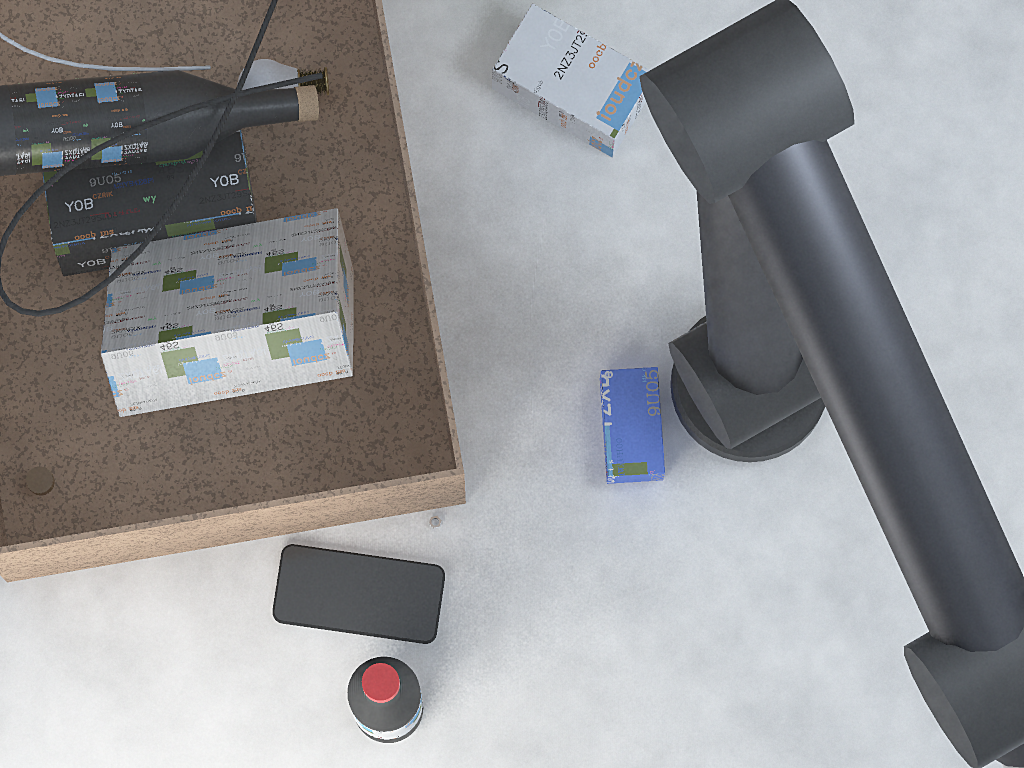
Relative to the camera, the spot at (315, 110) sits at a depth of 329 cm.
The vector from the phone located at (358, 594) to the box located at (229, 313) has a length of 29 cm.
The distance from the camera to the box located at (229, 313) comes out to 318 cm.
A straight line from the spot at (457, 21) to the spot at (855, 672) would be 67 cm long.
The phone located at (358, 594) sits 331 cm from the camera.
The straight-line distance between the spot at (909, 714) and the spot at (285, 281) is 65 cm.
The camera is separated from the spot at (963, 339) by 336 cm.
